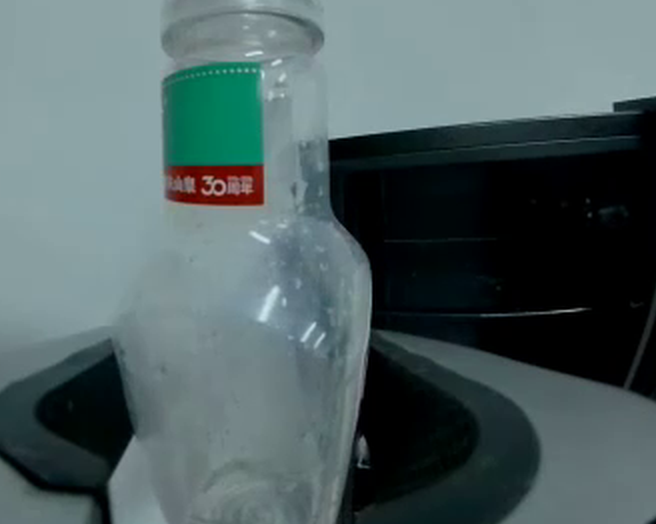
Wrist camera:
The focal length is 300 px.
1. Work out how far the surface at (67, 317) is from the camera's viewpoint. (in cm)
34.5
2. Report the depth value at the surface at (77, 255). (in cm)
35.3
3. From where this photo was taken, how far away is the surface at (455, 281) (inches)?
12.9
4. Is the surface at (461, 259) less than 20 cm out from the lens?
Nope.
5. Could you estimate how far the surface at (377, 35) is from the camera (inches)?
19.3
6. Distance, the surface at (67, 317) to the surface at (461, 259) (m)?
0.517
